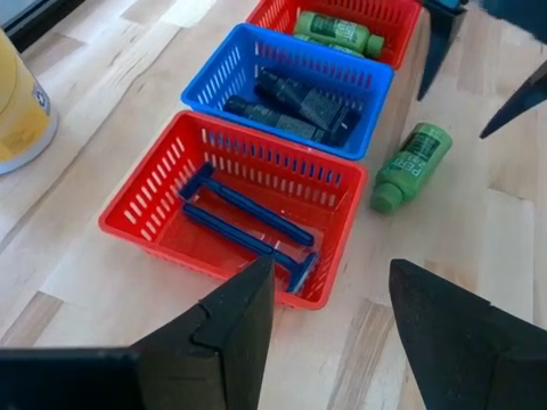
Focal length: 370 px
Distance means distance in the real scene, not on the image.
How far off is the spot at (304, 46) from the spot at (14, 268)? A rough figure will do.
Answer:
Roughly 0.31 meters.
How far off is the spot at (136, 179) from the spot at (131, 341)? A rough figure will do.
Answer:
Roughly 0.12 meters.
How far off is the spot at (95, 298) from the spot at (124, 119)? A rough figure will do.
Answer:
Roughly 0.19 meters.
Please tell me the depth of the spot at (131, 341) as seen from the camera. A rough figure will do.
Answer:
Roughly 0.28 meters.
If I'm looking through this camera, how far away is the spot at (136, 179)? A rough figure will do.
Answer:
Roughly 0.28 meters.
